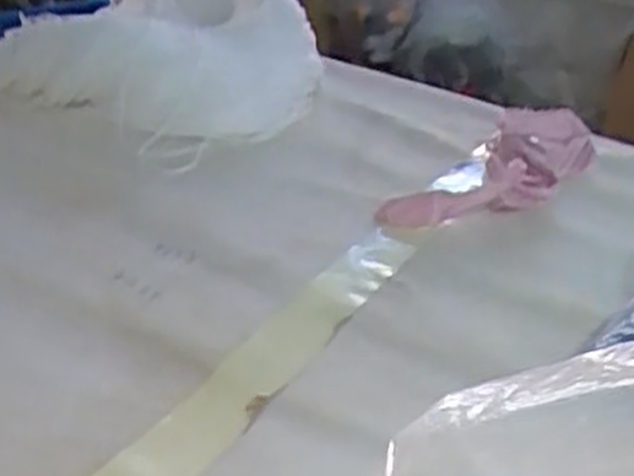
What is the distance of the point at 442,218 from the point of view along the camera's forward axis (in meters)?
0.775

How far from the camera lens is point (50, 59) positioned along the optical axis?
86.6 cm

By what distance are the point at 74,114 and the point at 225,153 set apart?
13.8cm

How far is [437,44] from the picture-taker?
256.7cm

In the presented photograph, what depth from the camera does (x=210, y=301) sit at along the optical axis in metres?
0.619

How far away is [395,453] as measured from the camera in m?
0.290

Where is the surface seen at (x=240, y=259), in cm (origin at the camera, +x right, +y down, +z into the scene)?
(-5.8, 1.7, 68.4)

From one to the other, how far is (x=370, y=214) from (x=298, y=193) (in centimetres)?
6.5

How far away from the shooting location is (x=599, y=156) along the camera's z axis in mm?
934

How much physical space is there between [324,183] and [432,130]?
0.225 m

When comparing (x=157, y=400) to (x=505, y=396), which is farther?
(x=157, y=400)

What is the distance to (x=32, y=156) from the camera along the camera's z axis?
29.43 inches

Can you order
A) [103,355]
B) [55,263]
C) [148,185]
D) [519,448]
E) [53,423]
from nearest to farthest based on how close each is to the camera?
1. [519,448]
2. [53,423]
3. [103,355]
4. [55,263]
5. [148,185]

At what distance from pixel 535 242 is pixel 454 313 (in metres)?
0.138

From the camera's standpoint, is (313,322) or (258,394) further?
(313,322)

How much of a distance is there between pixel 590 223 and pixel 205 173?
339 mm

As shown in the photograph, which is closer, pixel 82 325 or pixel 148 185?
pixel 82 325

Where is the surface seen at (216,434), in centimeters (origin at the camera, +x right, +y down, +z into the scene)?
(-5.7, 11.1, 50.0)

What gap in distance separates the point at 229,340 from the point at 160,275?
0.255 feet

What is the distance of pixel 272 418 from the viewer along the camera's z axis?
0.527 meters

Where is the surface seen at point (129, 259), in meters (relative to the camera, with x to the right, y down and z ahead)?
(-0.136, 0.016, 0.644)

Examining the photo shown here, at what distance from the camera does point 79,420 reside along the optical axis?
1.657ft

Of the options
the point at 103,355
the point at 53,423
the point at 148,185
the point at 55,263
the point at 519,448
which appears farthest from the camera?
the point at 148,185
